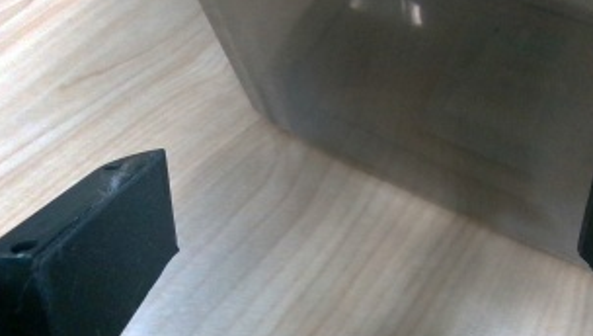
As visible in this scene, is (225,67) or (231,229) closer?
(231,229)

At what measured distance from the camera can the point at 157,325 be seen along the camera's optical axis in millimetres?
144

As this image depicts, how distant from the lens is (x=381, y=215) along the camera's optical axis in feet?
0.503

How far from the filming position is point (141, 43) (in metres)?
0.198

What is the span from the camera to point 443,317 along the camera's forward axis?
13.7cm

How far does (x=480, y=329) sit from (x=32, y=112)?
0.193 metres

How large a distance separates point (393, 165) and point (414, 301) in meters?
0.047

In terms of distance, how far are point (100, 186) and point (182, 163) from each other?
97 mm

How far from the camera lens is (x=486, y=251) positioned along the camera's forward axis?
0.144m

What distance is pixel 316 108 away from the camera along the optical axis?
5.68 inches

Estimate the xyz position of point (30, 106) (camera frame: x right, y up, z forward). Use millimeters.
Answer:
(-111, 26, 188)

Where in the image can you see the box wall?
[471,67]

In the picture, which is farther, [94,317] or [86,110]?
[86,110]

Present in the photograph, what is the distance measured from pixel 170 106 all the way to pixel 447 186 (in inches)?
4.57

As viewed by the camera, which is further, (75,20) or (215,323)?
(75,20)

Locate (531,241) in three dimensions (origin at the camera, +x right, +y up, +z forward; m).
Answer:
(0.082, -0.026, 0.140)

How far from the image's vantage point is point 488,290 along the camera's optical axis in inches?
5.46

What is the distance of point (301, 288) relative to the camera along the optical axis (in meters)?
0.145
